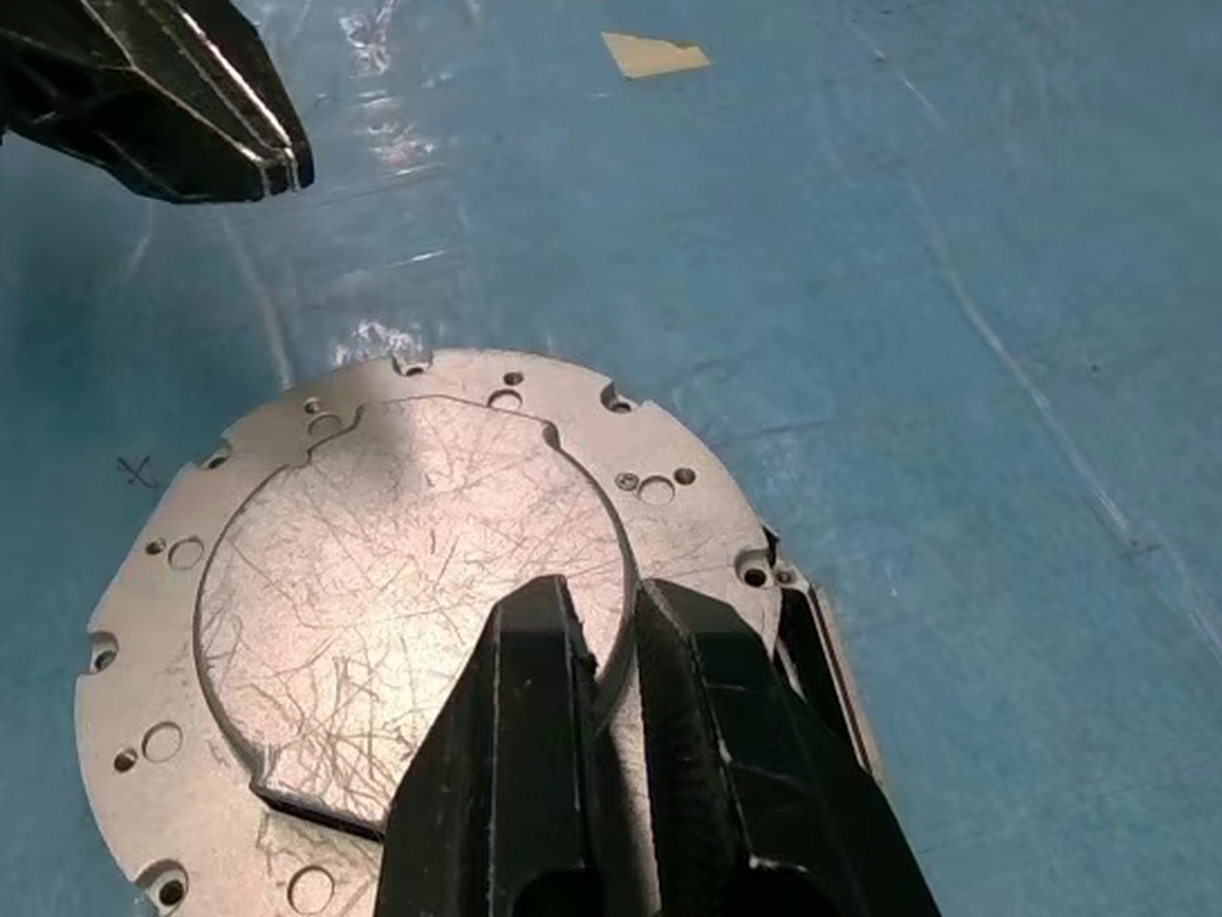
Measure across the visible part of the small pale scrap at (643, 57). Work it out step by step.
Actual size: about 2.8 cm
Edge pixels: (610, 53), (705, 67)
Size in the image = sqrt((705 - 610)^2 + (67 - 53)^2) = 96 px
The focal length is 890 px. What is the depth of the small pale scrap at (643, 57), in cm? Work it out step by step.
Distance from the camera = focal length * actual size / size in the image = 890 * 2.8 / 96 = 26.0 cm
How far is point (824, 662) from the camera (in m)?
0.113
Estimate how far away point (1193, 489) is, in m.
0.159
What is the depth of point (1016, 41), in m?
0.247
